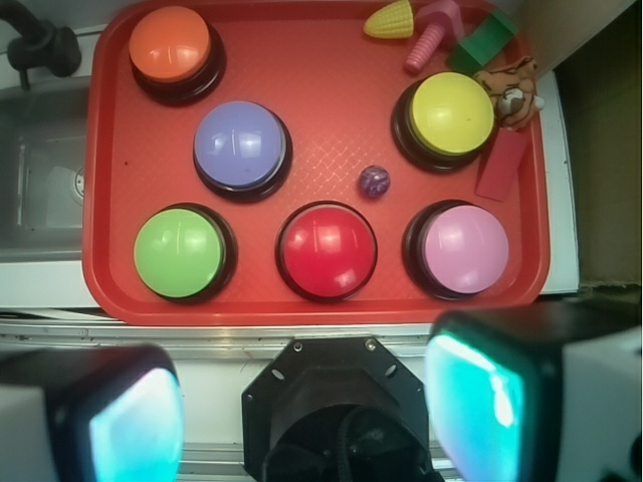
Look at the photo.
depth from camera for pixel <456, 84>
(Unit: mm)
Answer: approx. 265 mm
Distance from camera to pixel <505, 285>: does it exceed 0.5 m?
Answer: no
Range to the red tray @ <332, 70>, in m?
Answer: approx. 0.301 m
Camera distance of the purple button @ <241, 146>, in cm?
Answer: approx. 26.1 cm
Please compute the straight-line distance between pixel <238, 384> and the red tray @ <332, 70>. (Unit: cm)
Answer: approx. 29.5 cm
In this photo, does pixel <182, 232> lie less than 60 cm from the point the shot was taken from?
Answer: yes
